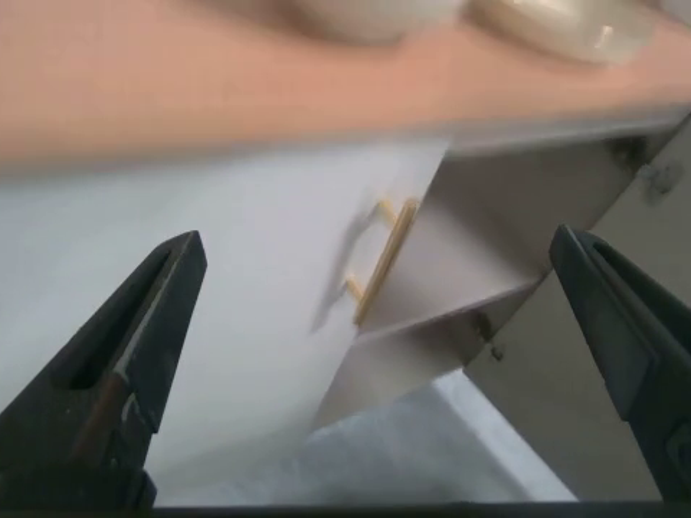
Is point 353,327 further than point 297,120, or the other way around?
point 353,327

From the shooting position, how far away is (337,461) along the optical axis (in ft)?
2.875

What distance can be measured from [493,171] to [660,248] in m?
0.277

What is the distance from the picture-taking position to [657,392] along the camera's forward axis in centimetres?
8.4

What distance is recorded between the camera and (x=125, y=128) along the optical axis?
0.158m

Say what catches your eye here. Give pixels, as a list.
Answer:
- bowl (354, 15)
- plate (563, 22)

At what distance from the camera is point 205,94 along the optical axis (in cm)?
17.2

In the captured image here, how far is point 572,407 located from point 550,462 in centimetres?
14.4

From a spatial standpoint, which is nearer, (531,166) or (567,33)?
(567,33)

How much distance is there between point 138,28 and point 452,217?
0.642 metres

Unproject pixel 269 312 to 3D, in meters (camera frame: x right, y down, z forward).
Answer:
(-0.060, 0.043, 0.370)

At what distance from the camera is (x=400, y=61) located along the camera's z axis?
0.810ft

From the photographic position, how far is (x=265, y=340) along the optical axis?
0.407 m

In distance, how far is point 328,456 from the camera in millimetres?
878

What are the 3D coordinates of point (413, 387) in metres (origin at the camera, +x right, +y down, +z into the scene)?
(0.128, 0.241, 0.870)

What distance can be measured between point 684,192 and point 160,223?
579 millimetres

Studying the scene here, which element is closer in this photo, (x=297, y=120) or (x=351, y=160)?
(x=297, y=120)

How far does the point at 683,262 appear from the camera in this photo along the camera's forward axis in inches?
22.21
